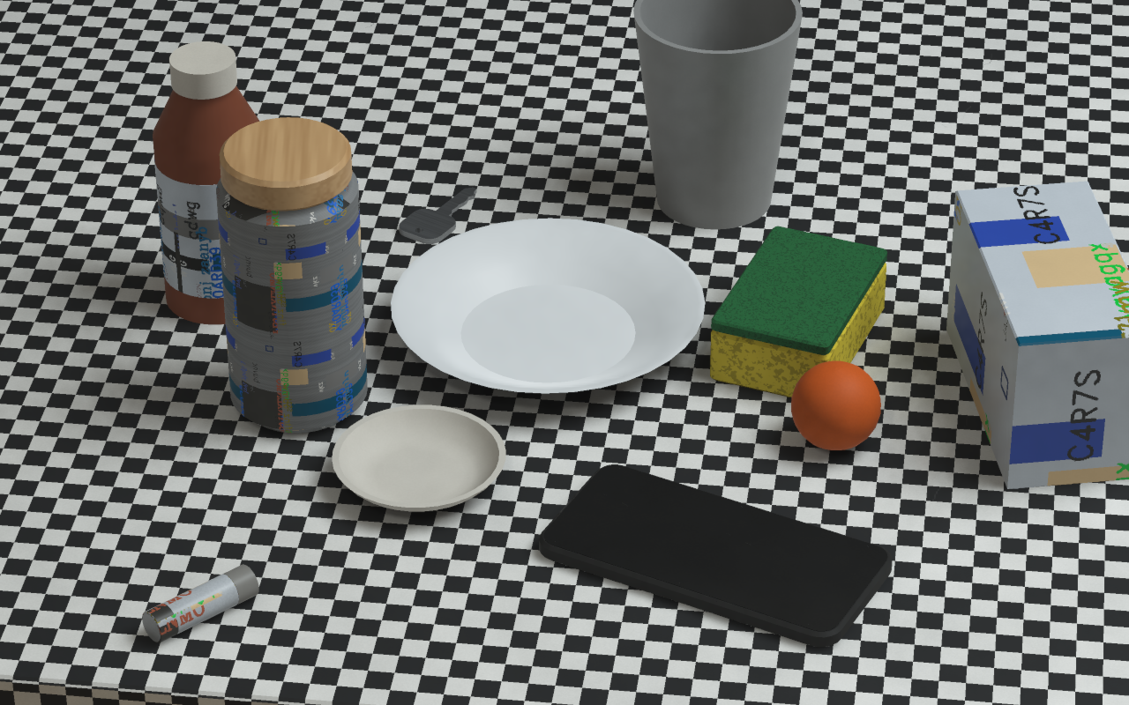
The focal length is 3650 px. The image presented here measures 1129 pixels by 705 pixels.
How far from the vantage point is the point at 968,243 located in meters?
1.637

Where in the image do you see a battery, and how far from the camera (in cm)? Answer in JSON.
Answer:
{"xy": [200, 604], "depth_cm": 151.5}

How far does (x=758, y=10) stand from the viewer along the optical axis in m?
1.767

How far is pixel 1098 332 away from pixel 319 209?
0.338 meters

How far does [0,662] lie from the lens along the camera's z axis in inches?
59.20

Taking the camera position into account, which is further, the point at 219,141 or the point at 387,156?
the point at 387,156

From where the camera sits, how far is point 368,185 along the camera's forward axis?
5.928ft

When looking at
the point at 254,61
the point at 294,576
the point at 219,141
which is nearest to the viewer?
the point at 294,576

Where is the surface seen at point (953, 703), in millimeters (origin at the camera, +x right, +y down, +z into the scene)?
(158, 142, 1479)

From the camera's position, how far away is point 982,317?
1620 mm

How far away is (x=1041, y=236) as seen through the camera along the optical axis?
162.2 centimetres

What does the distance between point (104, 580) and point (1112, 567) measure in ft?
1.405

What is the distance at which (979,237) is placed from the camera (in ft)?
5.322

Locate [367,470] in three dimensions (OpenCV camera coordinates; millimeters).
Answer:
(-87, 52, 1605)

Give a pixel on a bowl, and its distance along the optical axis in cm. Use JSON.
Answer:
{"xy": [419, 457], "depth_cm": 161.2}

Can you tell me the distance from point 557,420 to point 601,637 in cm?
15.6

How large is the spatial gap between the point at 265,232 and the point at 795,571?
26.9cm

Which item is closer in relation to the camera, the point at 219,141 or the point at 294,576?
the point at 294,576

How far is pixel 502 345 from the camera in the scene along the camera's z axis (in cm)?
168.4
